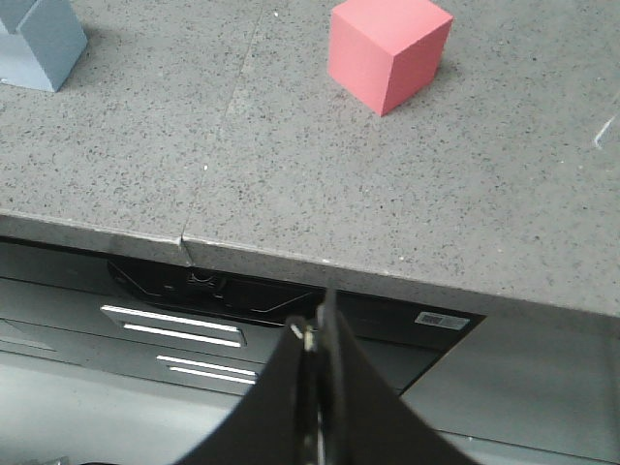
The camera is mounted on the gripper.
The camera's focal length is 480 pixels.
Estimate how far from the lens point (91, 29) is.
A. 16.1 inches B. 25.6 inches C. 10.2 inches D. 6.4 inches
A
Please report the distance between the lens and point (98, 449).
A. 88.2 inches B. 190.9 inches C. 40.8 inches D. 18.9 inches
C
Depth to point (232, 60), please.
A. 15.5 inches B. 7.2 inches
A
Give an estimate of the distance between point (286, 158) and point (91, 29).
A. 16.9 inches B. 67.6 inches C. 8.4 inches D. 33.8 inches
C
